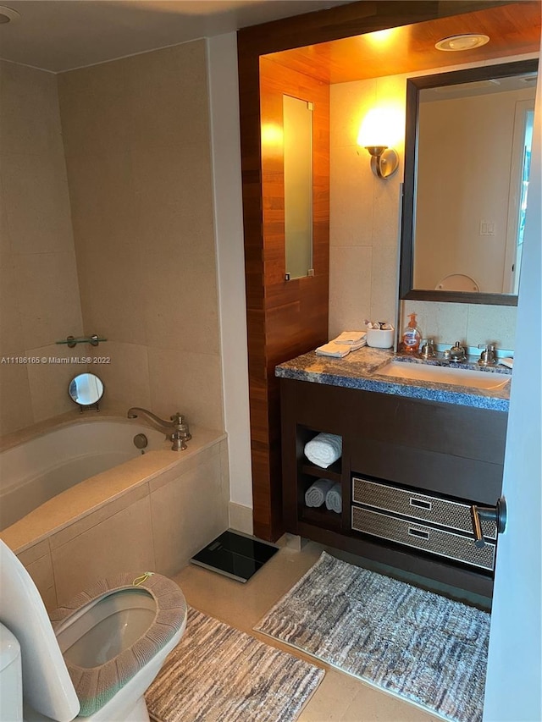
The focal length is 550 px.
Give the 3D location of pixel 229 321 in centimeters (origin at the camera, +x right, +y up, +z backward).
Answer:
(-18, 17, -239)

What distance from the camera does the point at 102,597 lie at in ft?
5.48

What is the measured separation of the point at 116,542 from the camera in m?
2.09

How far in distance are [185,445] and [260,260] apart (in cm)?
88

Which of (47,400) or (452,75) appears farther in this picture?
(47,400)

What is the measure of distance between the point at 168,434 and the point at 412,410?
1.13 meters

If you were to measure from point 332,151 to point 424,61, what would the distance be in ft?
1.77

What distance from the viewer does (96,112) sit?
2.51 meters

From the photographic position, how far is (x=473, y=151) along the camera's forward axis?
218cm

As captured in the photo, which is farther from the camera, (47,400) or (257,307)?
(47,400)

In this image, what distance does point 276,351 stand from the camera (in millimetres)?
2373

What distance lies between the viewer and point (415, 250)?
7.80ft

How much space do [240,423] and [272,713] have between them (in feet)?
3.78

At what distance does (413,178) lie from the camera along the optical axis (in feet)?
7.55

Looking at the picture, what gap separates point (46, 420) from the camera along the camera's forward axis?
281 cm

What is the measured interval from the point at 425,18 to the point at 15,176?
1.86 meters

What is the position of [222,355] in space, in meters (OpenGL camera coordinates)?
(-0.22, 0.03, -2.46)

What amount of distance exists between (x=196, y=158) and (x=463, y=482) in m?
1.67

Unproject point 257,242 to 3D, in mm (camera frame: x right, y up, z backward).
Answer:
(-53, 479, -2201)

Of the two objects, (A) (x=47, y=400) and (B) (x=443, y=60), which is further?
(A) (x=47, y=400)

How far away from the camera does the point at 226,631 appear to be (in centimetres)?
203
